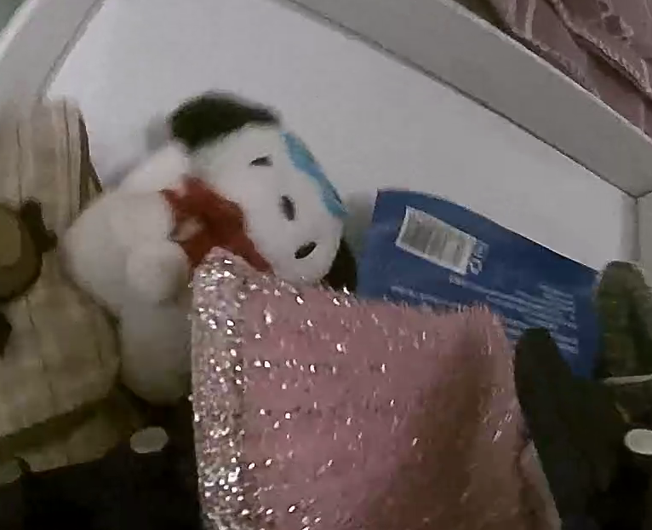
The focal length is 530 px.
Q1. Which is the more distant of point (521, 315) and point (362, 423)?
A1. point (521, 315)

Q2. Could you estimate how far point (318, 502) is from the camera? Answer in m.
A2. 0.081

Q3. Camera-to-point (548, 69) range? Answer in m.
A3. 0.173

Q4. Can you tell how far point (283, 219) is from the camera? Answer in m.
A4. 0.122

